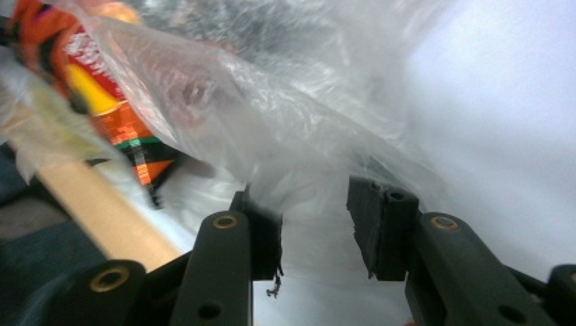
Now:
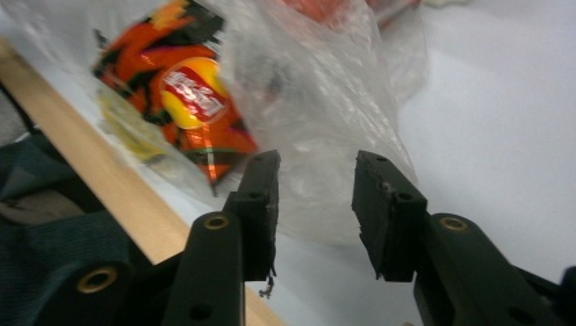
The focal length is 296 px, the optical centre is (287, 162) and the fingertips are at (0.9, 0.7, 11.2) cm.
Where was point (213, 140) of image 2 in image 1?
[137, 127]
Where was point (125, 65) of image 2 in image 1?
[26, 37]
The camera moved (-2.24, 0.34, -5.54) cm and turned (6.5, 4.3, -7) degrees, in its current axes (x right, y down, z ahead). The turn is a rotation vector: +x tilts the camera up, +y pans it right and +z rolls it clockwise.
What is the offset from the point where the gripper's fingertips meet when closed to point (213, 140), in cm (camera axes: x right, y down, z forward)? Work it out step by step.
Match in image 1: (137, 127)
Lens distortion: small
Corrected for the turn = (137, 127) rotated by (-6.5, -4.3, 7) degrees = (113, 140)
Shift in x = 113 − 213 = -100 px
Pixels from centre = 113 − 287 = -174 px
Depth = (focal length × move right − pixels from centre × move ahead) ÷ shift = (296 × (-2.24) − (-174) × (-5.54)) ÷ (-100) = (-663.04 − 963.96) ÷ (-100) = -1627 ÷ (-100) = 16.3 cm
Right of the camera = (x − centre x) × depth ÷ focal length = (213 − 287) × 16.3 ÷ 296 = -4.1 cm
Down from the camera = (y − centre y) × depth ÷ focal length = (140 − 162) × 16.3 ÷ 296 = -1.2 cm
Offset = (right, down, depth) − fingertips = (-4.1, -1.2, 16.3) − (0.9, 0.7, 11.2) = (-5.0, -1.9, 5.1) cm
Would closing now pinch that exact spot? no
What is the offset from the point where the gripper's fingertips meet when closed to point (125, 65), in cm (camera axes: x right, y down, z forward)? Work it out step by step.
Match in image 1: (26, 37)
Lens distortion: small
Corrected for the turn = (26, 37) rotated by (-6.5, -4.3, 7) degrees = (14, 36)
Shift in x = 14 − 125 = -111 px
Pixels from centre = 14 − 287 = -273 px
Depth = (focal length × move right − pixels from centre × move ahead) ÷ shift = (296 × (-2.24) − (-273) × (-5.54)) ÷ (-111) = (-663.04 − 1512.42) ÷ (-111) = -2175.46 ÷ (-111) = 19.6 cm
Right of the camera = (x − centre x) × depth ÷ focal length = (125 − 287) × 19.6 ÷ 296 = -10.7 cm
Down from the camera = (y − centre y) × depth ÷ focal length = (65 − 162) × 19.6 ÷ 296 = -6.4 cm
Offset = (right, down, depth) − fingertips = (-10.7, -6.4, 19.6) − (0.9, 0.7, 11.2) = (-11.6, -7.1, 8.4) cm
Would closing now pinch that exact spot? no
